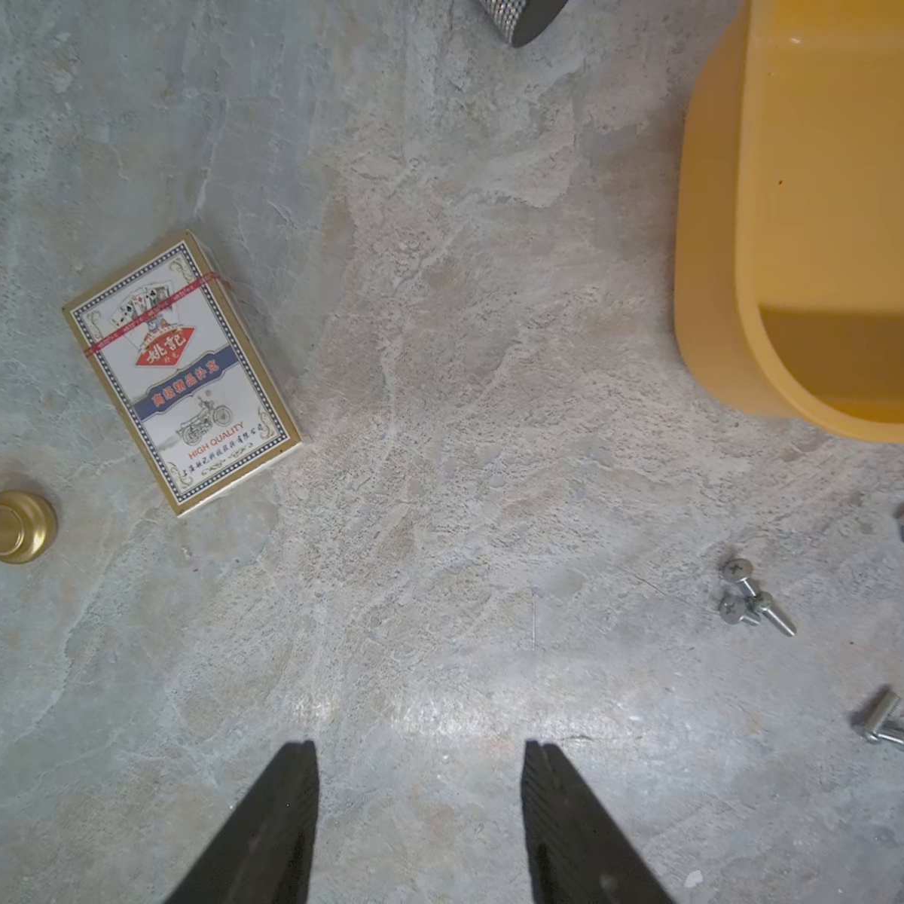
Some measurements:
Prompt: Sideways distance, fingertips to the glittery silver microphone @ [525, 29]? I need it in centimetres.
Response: Centering the tool tip on the glittery silver microphone @ [525, 29] calls for a sideways translation of 3.7 cm right.

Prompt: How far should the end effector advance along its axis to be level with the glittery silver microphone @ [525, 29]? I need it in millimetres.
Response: Looking down the gripper's axis, the fingertips are behind the glittery silver microphone @ [525, 29] by 175 mm.

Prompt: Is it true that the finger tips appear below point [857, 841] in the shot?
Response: No.

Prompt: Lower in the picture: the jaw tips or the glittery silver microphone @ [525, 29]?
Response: The jaw tips are lower in the picture.

